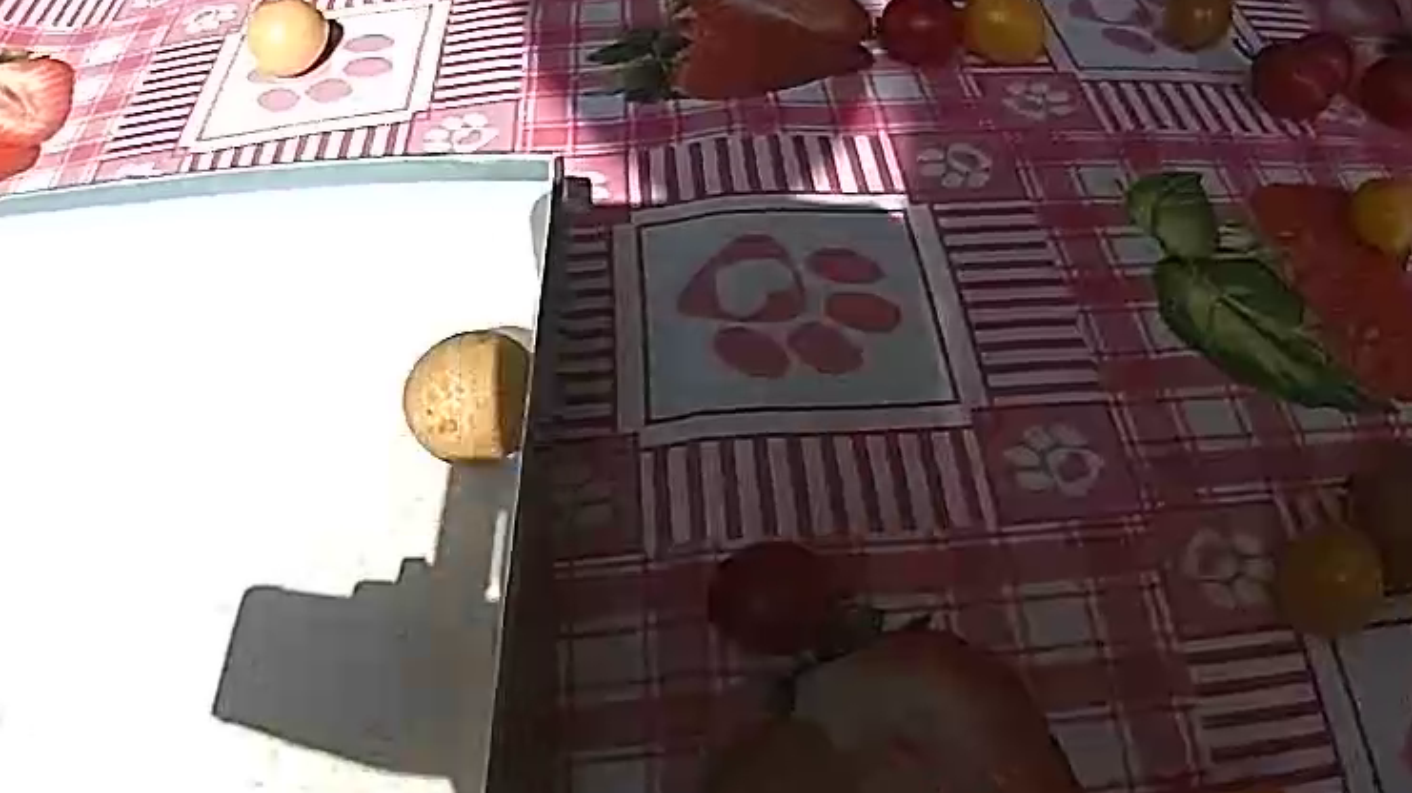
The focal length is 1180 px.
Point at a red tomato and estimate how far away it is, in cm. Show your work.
Position in the image: (778, 601)
Endpoints: (710, 588), (846, 607)
Size in the image = √((846 - 710)² + (607 - 588)²) = 137 px
True size ≈ 2.3 cm
Distance from the camera = focal length × true size / size in the image = 1180 × 2.3 / 137 = 19.8 cm
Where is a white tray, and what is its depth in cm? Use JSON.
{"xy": [100, 437], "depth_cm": 24.0}
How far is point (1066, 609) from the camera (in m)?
0.200
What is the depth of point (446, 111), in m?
0.308
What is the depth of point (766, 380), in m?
0.237
